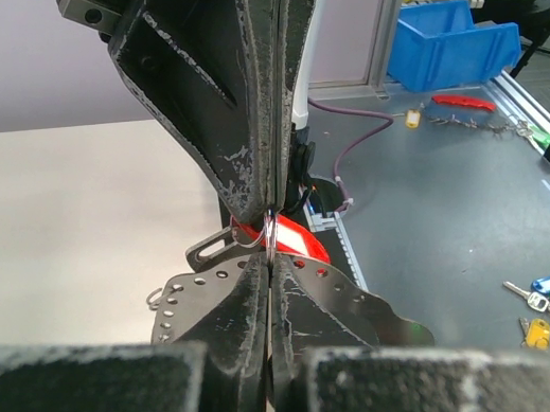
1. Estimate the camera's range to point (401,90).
87.9 centimeters
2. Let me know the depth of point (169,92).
16.6 centimeters
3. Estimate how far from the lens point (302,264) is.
15.6 centimeters
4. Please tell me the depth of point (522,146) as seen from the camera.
76.4 centimeters
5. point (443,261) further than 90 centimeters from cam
no
